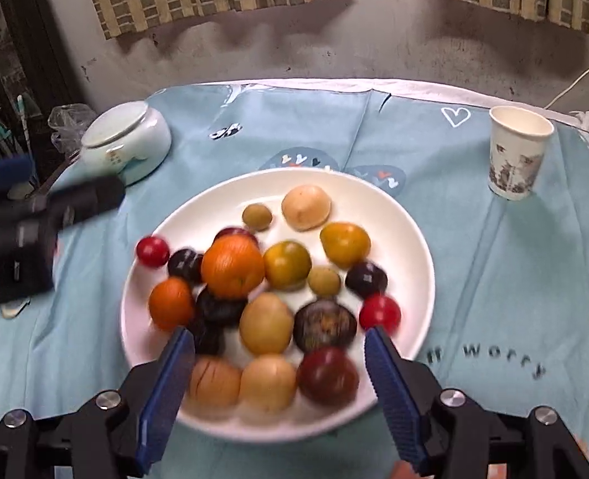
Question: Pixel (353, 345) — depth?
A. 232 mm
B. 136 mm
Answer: A

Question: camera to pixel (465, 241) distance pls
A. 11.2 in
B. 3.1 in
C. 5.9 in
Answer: A

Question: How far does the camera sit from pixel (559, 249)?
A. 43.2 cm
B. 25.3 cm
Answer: B

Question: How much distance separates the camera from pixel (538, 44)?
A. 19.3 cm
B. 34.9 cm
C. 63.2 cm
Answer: C

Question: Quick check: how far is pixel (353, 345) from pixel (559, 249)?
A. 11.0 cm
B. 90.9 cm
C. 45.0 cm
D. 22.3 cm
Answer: D

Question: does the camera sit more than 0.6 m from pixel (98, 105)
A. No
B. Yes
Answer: B

